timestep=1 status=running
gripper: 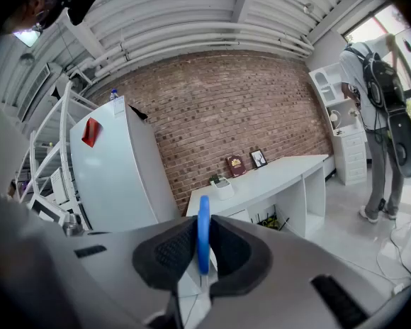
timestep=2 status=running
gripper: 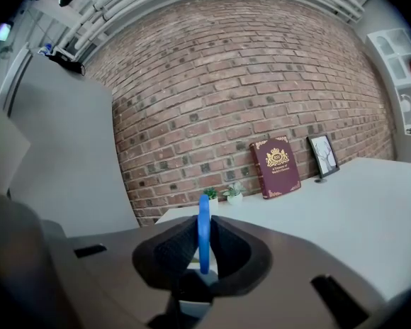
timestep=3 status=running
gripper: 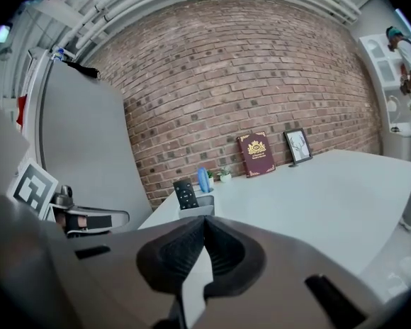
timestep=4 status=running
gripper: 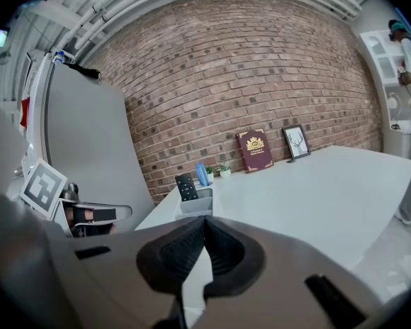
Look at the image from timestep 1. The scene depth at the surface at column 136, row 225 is 0.479 m.
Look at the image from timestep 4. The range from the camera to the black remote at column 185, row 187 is 0.267 m.
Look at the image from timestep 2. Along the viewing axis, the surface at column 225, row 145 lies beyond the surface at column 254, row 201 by 0.071 m.
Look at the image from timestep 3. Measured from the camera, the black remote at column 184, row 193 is 0.243 m away.
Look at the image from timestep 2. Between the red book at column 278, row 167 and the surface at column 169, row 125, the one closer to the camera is the red book at column 278, row 167.
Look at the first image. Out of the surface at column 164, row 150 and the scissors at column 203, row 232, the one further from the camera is the surface at column 164, row 150.
